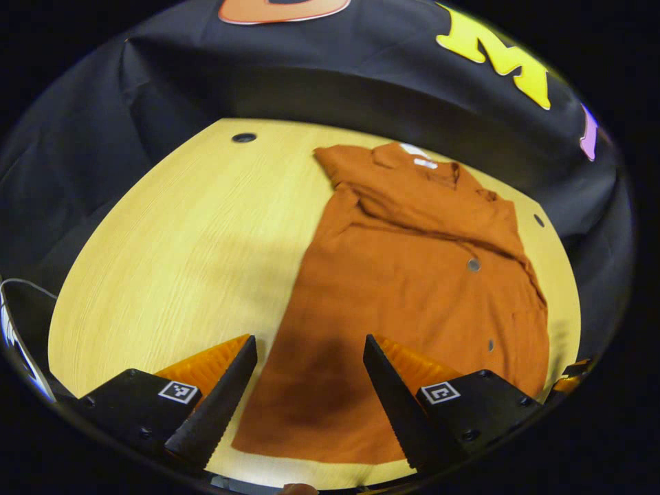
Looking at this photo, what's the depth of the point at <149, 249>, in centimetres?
22.7
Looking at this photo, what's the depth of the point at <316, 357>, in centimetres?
18.3
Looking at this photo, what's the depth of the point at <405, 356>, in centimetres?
10.9
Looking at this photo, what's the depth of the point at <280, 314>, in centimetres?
20.8
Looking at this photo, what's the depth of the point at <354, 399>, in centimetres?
15.8
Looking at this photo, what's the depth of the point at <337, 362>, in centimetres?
18.2
